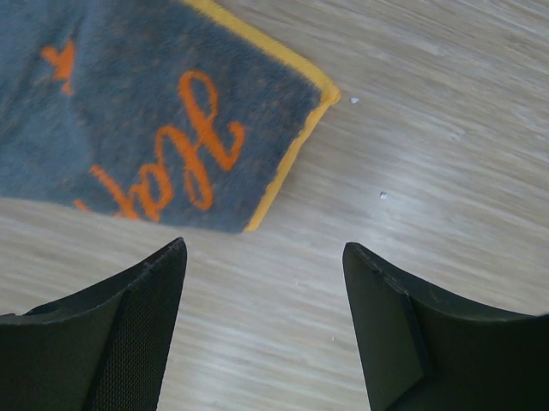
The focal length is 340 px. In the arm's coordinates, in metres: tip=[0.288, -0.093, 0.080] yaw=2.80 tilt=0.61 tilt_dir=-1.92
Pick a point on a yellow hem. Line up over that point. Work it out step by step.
Yellow hem: at (249, 30)
Going straight down, the gripper lands at: (268, 214)
Gap right in the image ≈ -0.010 m
Gap up in the image ≈ 0.100 m
Image right, in the arm's axes = (cos(yaw), sin(yaw)) = (cos(2.80), sin(2.80)) = (-0.942, 0.335)
Image up, in the arm's axes = (-sin(yaw), cos(yaw)) = (-0.335, -0.942)
Move = gap right × image right + gap up × image up = -0.010 × (-0.942, 0.335) + 0.100 × (-0.335, -0.942) = (-0.024, -0.098) m
New position = tip + move = (0.288, -0.093) + (-0.024, -0.098) = (0.264, -0.191) m
Distance to move = √((-0.024)² + (-0.098)²) = 0.101 m
Lined up before moving (within 0.02 m)? 0.101 ≥ 0.02, so no
